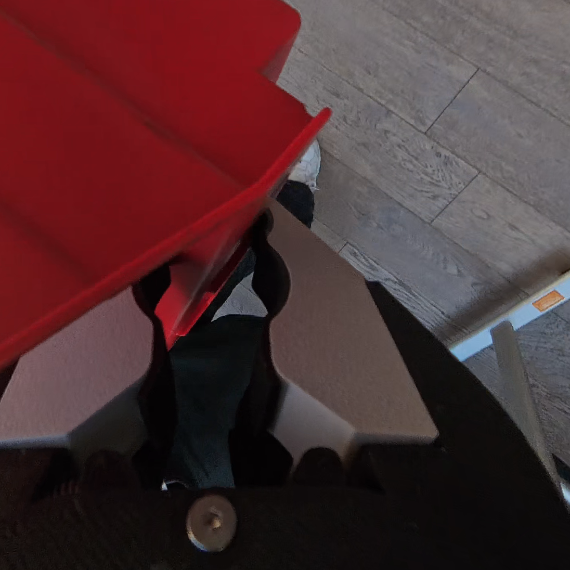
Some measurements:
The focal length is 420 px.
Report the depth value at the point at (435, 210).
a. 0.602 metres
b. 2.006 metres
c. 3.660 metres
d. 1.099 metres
d
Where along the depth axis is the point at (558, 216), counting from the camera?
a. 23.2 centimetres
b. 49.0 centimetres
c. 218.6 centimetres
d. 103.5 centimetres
d
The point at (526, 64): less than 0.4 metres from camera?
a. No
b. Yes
a
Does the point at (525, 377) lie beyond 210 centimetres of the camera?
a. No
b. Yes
a
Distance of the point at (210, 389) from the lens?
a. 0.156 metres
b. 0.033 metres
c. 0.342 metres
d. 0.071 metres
c
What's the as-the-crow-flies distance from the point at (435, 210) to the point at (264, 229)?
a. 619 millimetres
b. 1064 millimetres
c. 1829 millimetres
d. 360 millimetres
b
